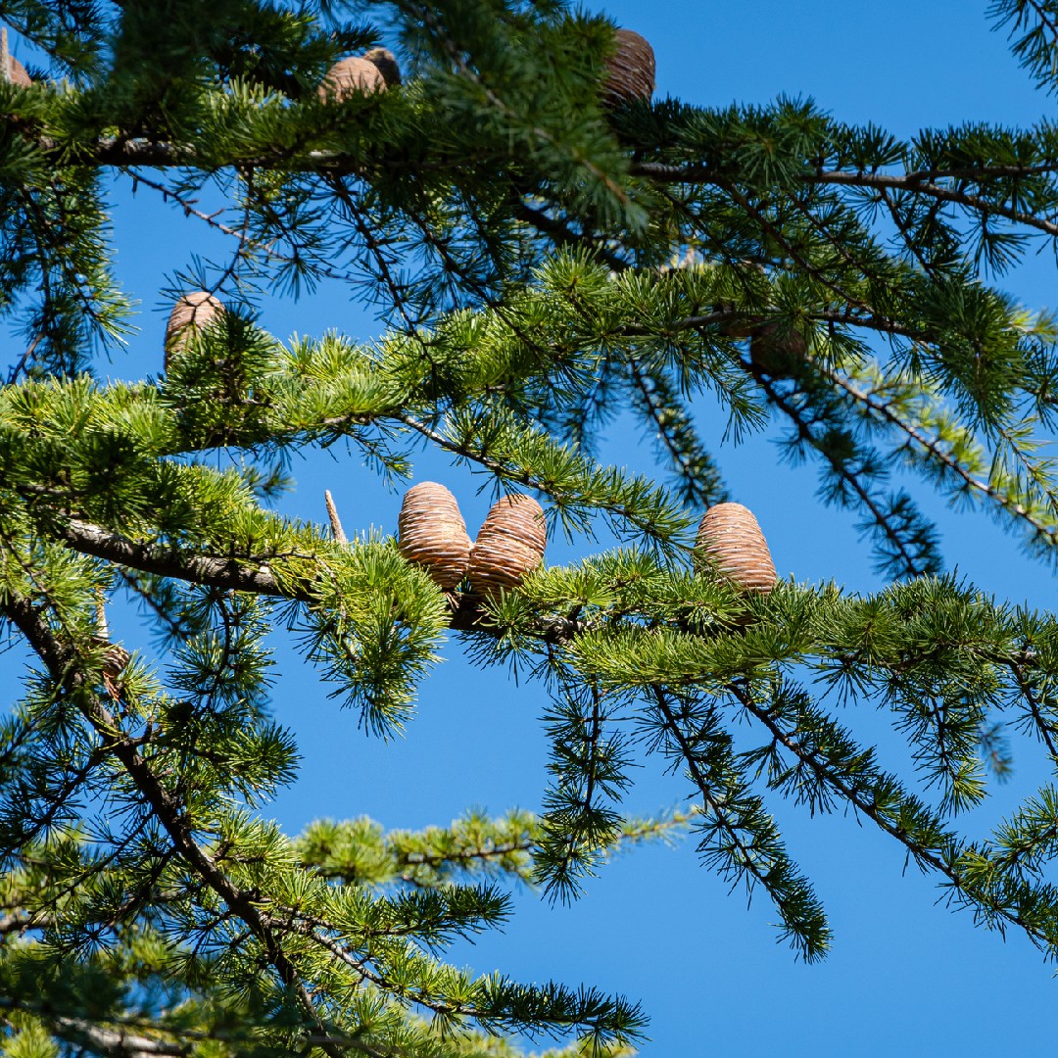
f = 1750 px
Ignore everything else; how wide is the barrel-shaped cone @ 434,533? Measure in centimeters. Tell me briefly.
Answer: From the image, the width of the barrel-shaped cone @ 434,533 is estimated at 5 centimeters.
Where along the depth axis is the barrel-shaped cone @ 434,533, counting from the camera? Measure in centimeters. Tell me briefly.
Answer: In this image, the depth of the barrel-shaped cone @ 434,533 is roughly 123 centimeters.
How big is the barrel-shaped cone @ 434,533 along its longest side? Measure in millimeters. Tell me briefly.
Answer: The overall length of the barrel-shaped cone @ 434,533 works out to 77 millimeters.
